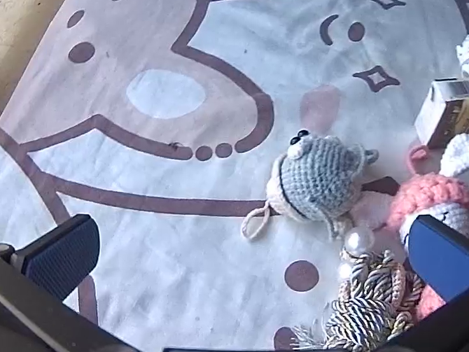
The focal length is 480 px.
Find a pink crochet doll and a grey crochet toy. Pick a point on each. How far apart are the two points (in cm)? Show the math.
Pink crochet doll: at (441, 197), depth ≈ 25.9 cm
Grey crochet toy: at (314, 183), depth ≈ 27.0 cm
Offset across the image ≈ 7.5 cm
Depth offset = 27.0 − 25.9 = 1.1 cm
Total distance = √(offset across the image² + depth offset²) = √(7.5² + 1.1²) = 7.6 cm
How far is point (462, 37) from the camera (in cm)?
40.6
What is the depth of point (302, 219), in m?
0.288
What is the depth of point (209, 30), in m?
0.409
